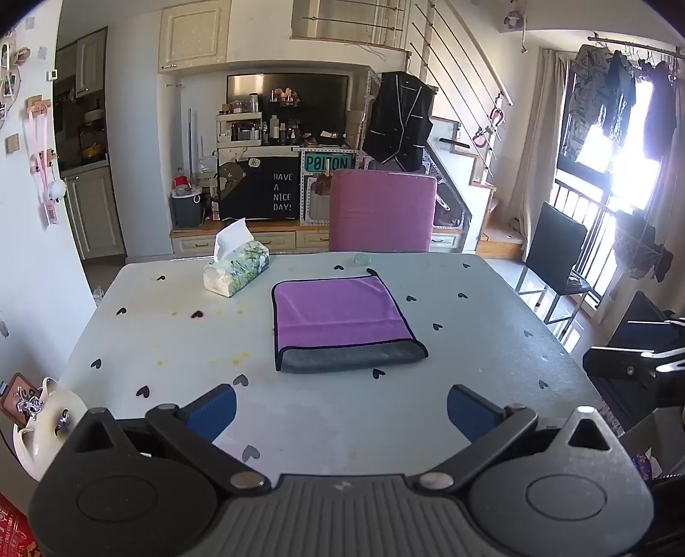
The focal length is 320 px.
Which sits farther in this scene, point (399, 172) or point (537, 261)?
point (399, 172)

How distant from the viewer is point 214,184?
215.3 centimetres

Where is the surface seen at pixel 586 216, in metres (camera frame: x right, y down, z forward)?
(2.188, -0.853, 2.137)

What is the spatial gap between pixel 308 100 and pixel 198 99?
88.4cm

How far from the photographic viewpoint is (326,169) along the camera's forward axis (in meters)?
2.051

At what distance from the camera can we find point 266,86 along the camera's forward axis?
1.926 m

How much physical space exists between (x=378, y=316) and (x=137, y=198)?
2.129 m

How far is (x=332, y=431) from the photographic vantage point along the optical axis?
1.572 ft

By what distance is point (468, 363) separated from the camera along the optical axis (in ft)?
2.027

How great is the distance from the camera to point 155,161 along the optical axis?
1755 millimetres

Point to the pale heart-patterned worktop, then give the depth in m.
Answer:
[180, 343], 0.595 m

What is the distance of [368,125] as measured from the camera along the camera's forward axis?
1866 millimetres

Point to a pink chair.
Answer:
(383, 210)

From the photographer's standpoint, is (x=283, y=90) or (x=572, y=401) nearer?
(x=572, y=401)

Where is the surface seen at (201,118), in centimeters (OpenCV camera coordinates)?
(-111.5, -153.7, 201.8)

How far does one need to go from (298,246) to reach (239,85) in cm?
138.6

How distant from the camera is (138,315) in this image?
0.645 meters

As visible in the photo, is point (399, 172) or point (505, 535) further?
point (399, 172)

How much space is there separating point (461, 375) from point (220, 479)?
1.962 ft
